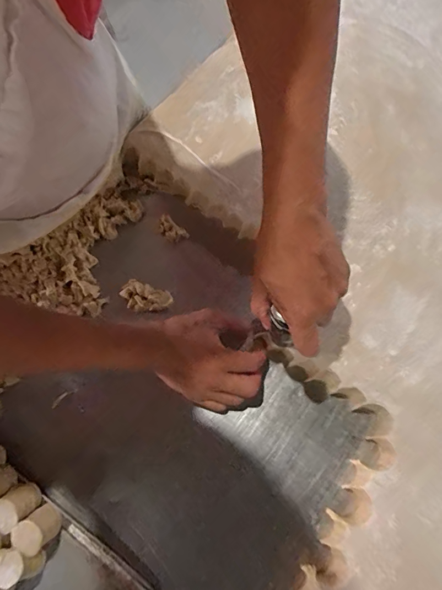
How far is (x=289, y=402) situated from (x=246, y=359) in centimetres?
8.9

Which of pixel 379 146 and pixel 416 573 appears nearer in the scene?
pixel 416 573

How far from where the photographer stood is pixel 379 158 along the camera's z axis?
0.531 meters

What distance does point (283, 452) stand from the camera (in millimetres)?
453

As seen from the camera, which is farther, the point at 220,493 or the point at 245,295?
the point at 245,295

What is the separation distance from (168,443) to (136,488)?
0.061m

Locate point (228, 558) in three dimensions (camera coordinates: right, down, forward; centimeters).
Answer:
(0.9, 29.2, 42.2)

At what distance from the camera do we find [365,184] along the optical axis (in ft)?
1.696

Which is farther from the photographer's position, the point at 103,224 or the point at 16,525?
the point at 103,224

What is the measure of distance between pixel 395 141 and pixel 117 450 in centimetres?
56.1

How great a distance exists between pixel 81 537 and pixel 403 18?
2.860 feet

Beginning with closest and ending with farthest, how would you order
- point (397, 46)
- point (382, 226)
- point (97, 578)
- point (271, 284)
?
point (271, 284) < point (97, 578) < point (382, 226) < point (397, 46)

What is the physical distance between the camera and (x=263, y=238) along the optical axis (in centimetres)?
35.2

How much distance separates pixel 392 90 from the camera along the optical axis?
573 millimetres

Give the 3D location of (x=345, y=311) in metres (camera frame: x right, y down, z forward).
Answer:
(0.151, 0.020, 0.461)

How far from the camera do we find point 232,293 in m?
0.522

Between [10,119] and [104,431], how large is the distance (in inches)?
14.24

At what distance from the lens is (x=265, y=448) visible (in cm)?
45.6

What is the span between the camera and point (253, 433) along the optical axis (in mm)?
461

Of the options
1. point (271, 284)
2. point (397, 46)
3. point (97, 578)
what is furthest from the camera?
point (397, 46)

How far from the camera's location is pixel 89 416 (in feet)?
1.556

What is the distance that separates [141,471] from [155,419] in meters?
0.060

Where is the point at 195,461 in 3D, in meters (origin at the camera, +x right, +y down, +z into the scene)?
(-0.031, 0.202, 0.459)
